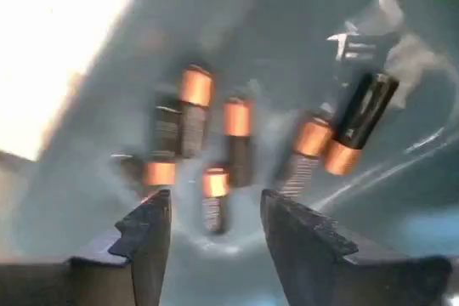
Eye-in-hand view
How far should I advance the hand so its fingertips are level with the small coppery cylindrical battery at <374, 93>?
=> 0.024 metres
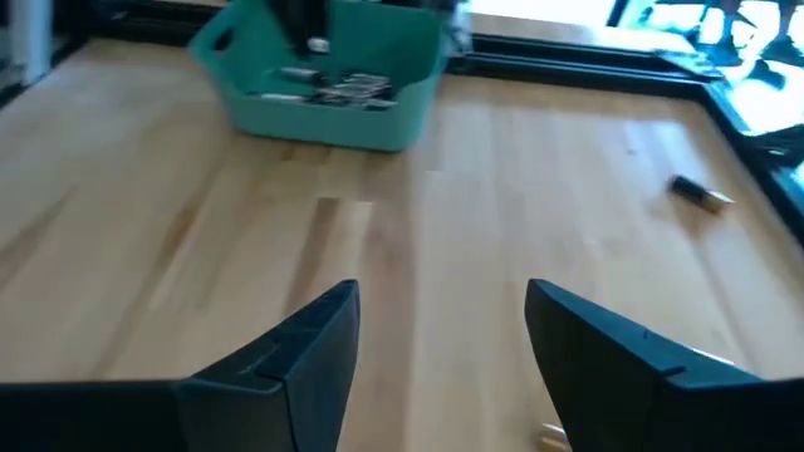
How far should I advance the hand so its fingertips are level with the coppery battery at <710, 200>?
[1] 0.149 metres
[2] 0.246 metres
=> 2
